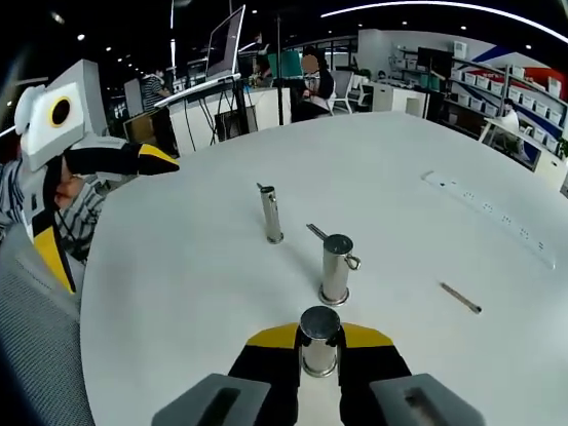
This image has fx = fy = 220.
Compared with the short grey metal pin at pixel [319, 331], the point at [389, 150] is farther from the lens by 345 mm.
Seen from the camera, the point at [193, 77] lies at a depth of 3511 mm.
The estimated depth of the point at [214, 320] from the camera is 163 mm.
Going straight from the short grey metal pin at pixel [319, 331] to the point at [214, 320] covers 112 mm.
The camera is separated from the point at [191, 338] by 149 mm.
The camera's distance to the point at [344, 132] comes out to 539 mm.
